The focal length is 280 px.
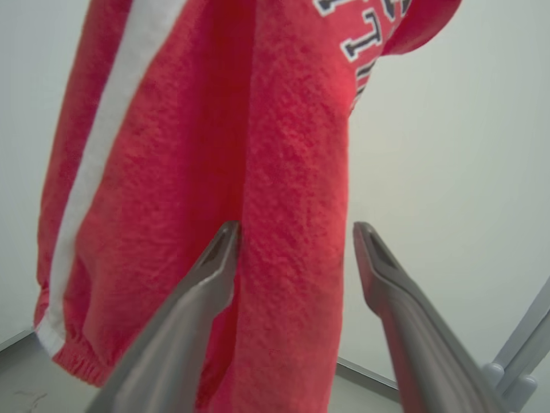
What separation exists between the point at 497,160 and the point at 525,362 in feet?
1.40

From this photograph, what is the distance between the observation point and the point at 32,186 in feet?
1.66

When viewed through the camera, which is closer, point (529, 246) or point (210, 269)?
point (210, 269)

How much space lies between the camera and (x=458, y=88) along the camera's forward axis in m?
0.46

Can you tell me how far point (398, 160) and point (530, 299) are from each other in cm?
37.3

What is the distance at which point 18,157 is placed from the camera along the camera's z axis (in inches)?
18.59

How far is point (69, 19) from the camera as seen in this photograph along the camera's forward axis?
0.46 meters

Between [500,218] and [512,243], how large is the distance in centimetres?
5.5

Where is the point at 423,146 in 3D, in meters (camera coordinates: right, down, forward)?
(0.276, -0.111, 0.508)

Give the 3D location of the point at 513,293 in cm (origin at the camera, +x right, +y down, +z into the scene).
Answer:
(46.5, 17.0, 51.7)

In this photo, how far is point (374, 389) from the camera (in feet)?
2.33

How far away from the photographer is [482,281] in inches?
20.96

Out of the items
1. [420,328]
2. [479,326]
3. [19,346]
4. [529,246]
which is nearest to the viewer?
[420,328]

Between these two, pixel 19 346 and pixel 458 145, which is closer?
pixel 458 145

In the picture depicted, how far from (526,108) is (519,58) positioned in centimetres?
8.0

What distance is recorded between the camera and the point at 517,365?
542mm

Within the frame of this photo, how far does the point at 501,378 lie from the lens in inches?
21.60

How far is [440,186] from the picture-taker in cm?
51.7

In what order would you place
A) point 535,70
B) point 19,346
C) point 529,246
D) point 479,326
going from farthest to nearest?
1. point 19,346
2. point 479,326
3. point 529,246
4. point 535,70

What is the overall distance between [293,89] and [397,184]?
0.51 meters

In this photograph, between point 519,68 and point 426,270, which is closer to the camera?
point 519,68

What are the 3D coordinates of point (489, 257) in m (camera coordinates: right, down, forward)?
(0.415, 0.100, 0.518)
